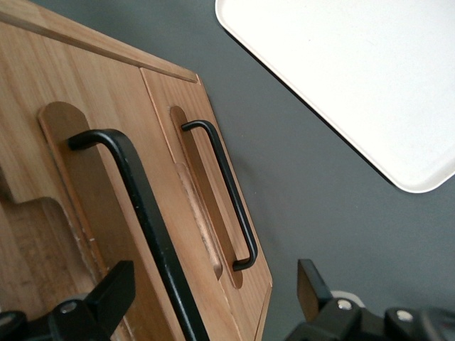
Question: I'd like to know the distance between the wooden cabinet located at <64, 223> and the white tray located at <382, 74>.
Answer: 14.8 inches

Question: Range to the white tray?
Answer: 13.5 inches

